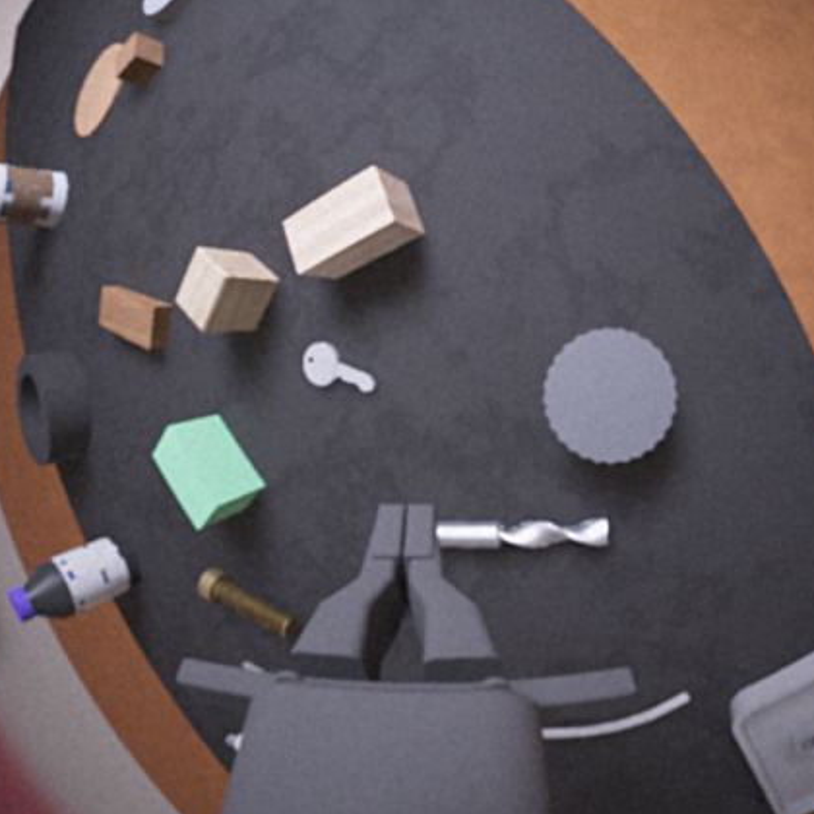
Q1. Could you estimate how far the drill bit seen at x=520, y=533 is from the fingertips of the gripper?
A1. 10.4 centimeters

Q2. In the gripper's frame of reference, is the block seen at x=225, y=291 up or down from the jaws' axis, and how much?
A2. 3.4 centimeters up

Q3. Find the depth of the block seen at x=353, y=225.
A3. 19.1 centimeters

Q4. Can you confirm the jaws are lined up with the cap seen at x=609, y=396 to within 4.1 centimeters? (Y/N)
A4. N

